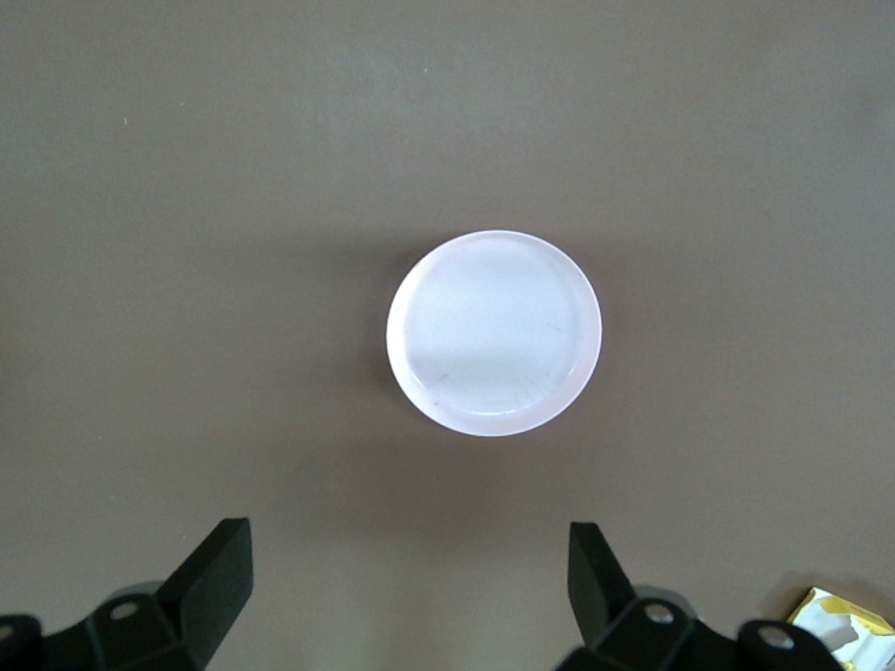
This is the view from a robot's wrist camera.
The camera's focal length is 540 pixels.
Q: Output the position of the yellow wrapper relative to the camera: x, y, z in mm, axes x right, y down, z forward.
A: (412, 295, 569)
